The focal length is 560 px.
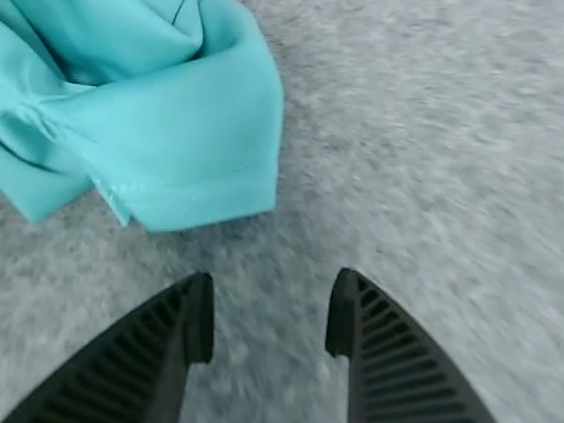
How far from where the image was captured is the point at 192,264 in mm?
190

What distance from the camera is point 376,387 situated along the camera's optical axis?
3.71 inches

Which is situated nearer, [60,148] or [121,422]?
[121,422]

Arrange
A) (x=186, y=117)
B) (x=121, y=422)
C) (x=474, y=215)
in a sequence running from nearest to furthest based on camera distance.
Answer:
(x=121, y=422), (x=186, y=117), (x=474, y=215)

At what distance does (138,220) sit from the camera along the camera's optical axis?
0.18m

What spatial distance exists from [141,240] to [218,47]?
0.07 metres

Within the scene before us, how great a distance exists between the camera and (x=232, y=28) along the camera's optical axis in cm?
19.1

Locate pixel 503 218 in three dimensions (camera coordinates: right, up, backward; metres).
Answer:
(0.083, -0.002, -0.212)

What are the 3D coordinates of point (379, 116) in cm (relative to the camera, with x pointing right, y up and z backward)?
(4.0, 3.9, -22.8)

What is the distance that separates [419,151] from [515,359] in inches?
3.25

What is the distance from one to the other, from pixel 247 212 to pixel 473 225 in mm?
85

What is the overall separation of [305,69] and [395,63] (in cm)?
4.0

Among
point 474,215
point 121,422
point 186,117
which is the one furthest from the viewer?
point 474,215

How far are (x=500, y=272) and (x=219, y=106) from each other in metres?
0.12

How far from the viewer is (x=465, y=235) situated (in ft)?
0.68

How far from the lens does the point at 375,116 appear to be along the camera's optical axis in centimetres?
22.8

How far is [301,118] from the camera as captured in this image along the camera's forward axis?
223 mm

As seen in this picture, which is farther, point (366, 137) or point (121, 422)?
point (366, 137)

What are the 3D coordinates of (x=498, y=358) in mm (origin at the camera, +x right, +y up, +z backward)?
(71, -48, -188)

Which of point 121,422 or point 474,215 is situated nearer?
point 121,422

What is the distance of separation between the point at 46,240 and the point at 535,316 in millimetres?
169

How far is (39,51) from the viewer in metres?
0.17

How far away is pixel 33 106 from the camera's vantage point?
159 millimetres
